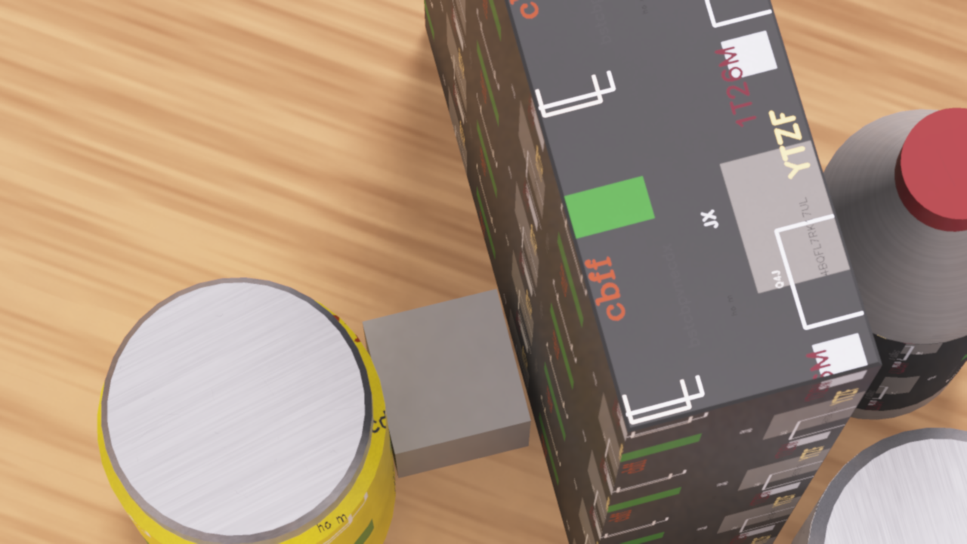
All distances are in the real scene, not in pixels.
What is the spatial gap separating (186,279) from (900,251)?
10.18 inches

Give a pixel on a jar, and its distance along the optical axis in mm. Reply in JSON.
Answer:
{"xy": [247, 421], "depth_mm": 843}

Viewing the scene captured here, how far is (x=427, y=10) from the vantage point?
3.225 ft

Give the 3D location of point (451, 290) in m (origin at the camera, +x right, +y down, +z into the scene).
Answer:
(-0.010, 0.006, 0.992)

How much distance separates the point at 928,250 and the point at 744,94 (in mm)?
136

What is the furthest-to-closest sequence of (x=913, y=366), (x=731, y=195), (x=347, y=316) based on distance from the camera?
(x=347, y=316) > (x=913, y=366) > (x=731, y=195)

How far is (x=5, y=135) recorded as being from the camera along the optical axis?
39.51 inches

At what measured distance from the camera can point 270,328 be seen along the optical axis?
84.9 cm

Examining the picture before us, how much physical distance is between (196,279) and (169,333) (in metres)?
0.145

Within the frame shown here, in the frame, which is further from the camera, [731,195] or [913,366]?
[913,366]

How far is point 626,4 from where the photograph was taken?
2.357 feet

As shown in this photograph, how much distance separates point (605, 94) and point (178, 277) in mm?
309

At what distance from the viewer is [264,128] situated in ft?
3.295

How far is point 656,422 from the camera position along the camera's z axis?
2.283ft

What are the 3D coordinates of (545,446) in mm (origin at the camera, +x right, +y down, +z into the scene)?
(19, 54, 961)

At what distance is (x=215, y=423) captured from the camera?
33.17 inches

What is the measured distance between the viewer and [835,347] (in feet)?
2.295

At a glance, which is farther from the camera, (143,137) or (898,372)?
(143,137)
